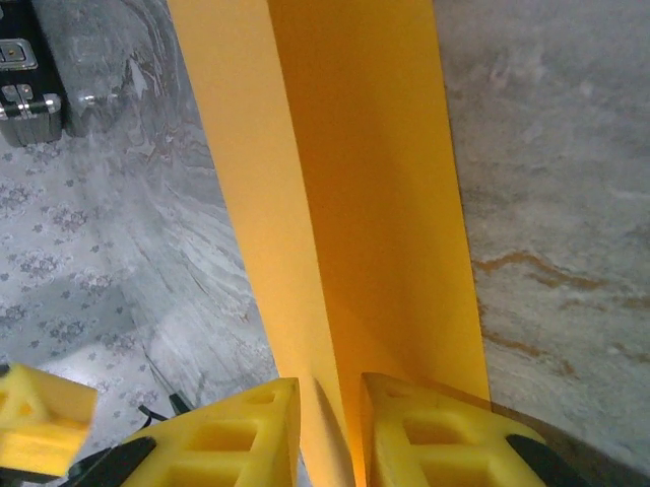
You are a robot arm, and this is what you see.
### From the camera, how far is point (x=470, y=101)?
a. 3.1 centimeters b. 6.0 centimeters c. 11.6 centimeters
b

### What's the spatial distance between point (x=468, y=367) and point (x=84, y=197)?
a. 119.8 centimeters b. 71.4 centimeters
b

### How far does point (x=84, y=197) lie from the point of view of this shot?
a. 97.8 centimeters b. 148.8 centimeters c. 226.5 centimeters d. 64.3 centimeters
d

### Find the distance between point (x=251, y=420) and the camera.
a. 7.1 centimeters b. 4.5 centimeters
a

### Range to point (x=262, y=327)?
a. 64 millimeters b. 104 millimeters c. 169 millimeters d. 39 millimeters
c

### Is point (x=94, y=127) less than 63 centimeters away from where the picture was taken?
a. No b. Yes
b

